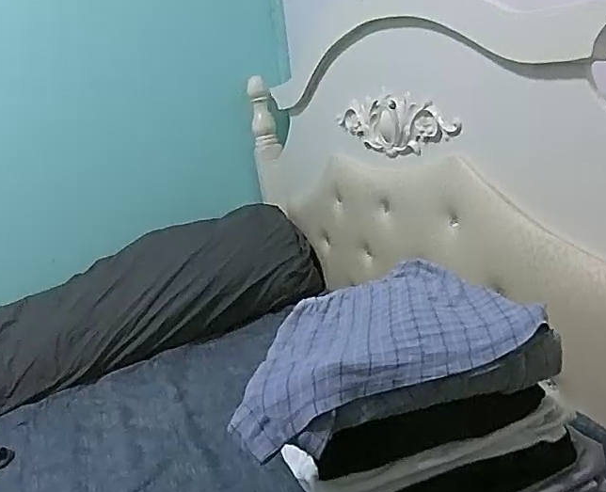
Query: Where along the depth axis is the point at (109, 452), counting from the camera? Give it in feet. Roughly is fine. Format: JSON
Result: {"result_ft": 3}
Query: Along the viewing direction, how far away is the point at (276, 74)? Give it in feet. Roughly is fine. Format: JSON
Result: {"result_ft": 5}
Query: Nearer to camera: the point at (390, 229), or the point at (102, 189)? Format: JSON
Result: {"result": "point at (390, 229)"}
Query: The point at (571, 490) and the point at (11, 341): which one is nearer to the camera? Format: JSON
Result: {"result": "point at (571, 490)"}
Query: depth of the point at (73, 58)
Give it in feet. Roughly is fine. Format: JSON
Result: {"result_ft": 5}
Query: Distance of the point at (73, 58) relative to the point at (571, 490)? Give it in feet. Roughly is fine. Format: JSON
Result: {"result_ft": 5}
